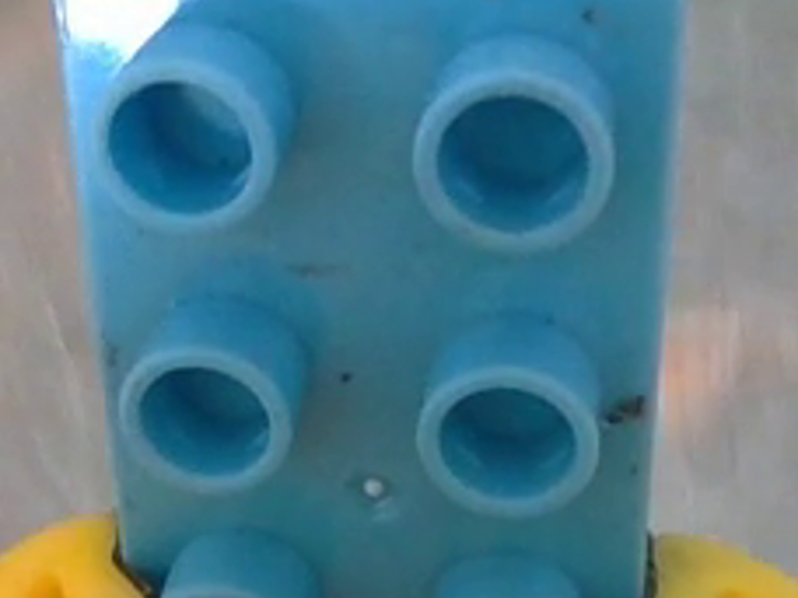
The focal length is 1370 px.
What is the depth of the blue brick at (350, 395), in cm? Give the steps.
True size: about 2.9 cm
Opposite edges: (109, 389), (651, 404)
Apparent size = sqrt((651 - 109)^2 + (404 - 389)^2) = 542 px
Distance = focal length * true size / apparent size = 1370 * 2.9 / 542 = 7.3 cm
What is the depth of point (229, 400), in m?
0.078
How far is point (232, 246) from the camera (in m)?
0.074
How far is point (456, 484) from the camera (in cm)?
7.3
